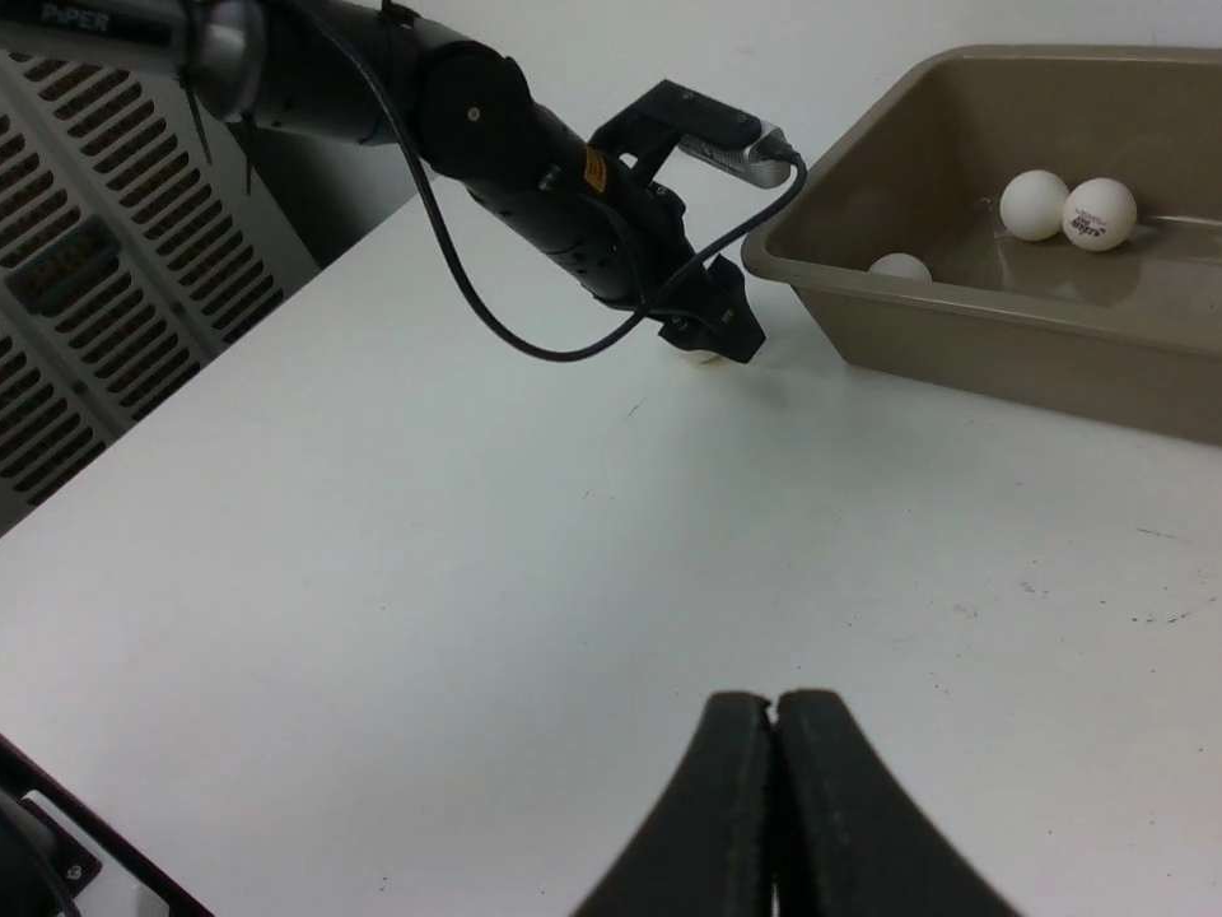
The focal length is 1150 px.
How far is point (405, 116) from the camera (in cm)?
48.1
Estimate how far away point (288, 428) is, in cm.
81.1
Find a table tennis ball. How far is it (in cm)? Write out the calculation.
Position in the image: (1101, 212)
Edge pixels: (1063, 215), (1137, 215)
Size in pixels = 1137 - 1063 = 74 px
Actual size: about 4.0 cm
Distance = focal length * actual size / size in pixels = 1150 * 4.0 / 74 = 62.2 cm
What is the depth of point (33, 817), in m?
0.522
